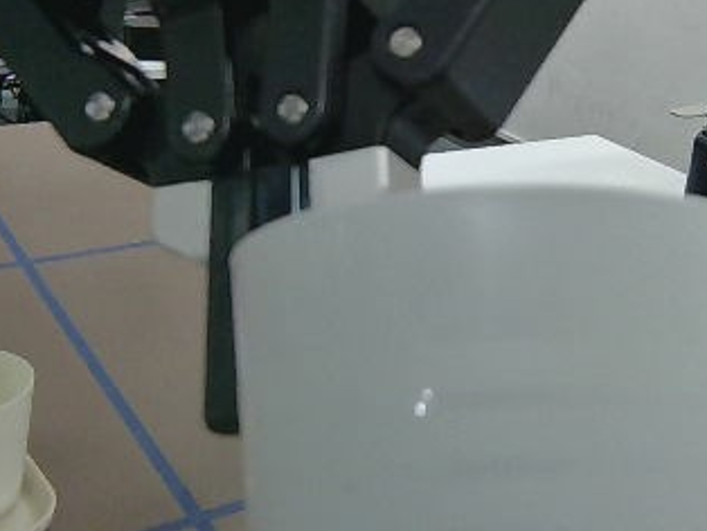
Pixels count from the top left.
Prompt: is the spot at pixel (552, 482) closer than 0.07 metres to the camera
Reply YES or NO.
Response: NO

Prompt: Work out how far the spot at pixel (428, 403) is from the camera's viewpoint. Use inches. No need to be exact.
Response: 4 inches

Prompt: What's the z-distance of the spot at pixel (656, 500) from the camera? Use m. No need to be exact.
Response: 0.11 metres

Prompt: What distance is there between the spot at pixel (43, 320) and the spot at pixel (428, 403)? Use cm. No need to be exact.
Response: 82 centimetres

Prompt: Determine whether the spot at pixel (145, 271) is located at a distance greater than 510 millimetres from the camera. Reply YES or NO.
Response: YES

